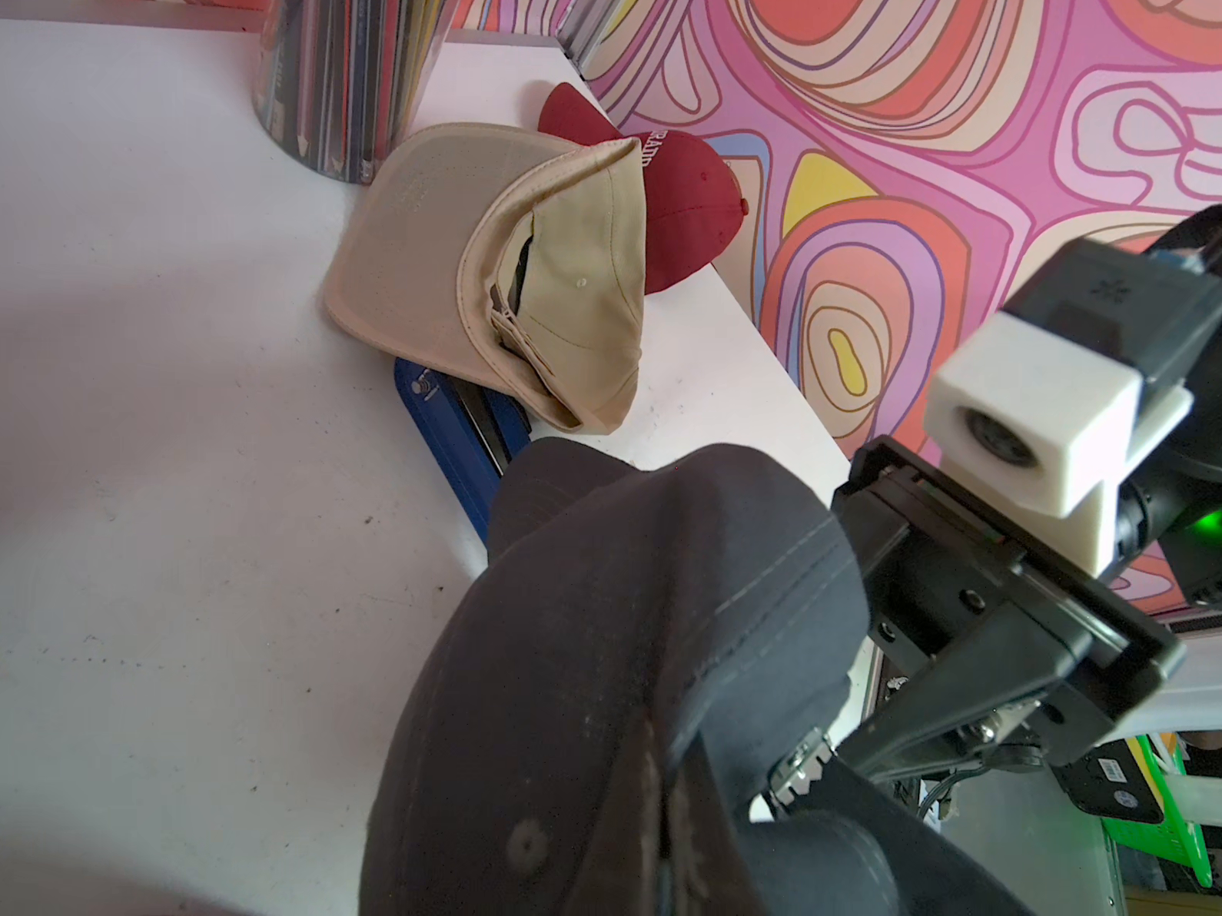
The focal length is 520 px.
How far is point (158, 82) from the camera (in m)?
0.299
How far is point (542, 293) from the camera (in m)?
0.393
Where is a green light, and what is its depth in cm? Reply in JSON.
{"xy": [1209, 526], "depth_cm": 20.1}
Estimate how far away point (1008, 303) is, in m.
0.116
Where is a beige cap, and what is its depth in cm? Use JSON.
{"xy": [486, 270], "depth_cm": 33.4}
